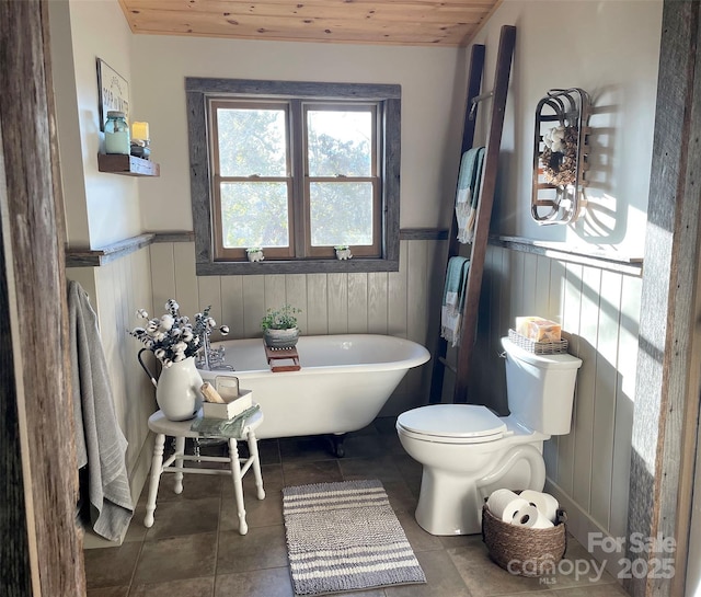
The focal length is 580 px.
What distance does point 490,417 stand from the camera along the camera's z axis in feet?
8.42

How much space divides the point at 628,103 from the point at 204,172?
231 centimetres

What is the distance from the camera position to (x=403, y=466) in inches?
124

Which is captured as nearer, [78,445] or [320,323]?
[78,445]

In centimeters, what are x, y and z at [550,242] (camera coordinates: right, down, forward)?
(89, -25, 260)

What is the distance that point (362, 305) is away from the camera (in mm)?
3729

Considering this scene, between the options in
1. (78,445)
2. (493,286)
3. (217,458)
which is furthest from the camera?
(493,286)

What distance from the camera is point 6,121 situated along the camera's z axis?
25.7 inches

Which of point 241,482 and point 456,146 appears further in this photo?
point 456,146

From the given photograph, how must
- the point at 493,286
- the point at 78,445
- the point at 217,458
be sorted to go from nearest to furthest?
1. the point at 78,445
2. the point at 217,458
3. the point at 493,286

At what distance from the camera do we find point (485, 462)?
2.49 metres

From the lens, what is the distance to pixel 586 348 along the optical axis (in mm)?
2365

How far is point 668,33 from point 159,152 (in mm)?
2653

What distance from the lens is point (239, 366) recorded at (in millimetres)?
3443

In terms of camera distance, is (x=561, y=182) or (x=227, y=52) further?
(x=227, y=52)

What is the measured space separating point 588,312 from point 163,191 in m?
2.45

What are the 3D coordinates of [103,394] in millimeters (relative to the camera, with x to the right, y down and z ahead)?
(-965, 376, 2266)

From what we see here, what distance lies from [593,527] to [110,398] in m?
2.00

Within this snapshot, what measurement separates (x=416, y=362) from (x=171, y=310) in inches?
50.9

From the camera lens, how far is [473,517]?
2525mm

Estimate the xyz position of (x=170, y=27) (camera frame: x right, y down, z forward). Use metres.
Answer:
(-1.01, -1.52, 3.25)

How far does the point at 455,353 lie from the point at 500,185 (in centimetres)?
113

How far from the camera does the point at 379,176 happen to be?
3.71 meters
